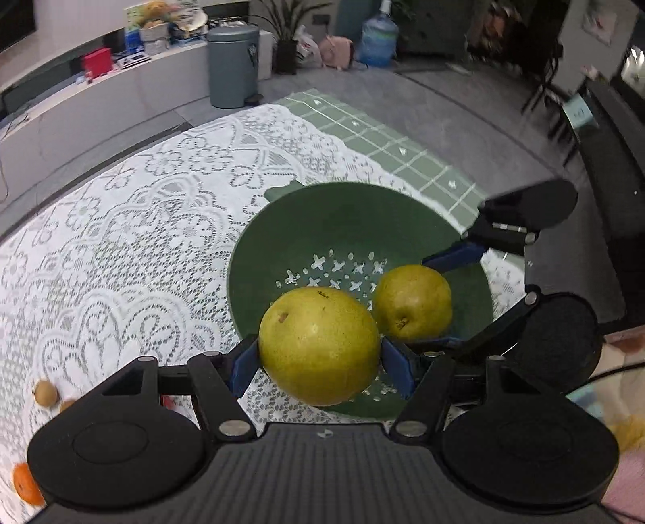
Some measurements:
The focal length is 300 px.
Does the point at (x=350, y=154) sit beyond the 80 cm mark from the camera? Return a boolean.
false

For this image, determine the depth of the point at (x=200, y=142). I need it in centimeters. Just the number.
40.2

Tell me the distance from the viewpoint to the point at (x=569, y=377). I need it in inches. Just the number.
3.5

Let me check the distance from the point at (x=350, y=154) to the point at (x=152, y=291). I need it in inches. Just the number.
12.7

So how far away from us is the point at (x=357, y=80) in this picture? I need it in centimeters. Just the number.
163.4

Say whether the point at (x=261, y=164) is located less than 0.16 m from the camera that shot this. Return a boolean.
false

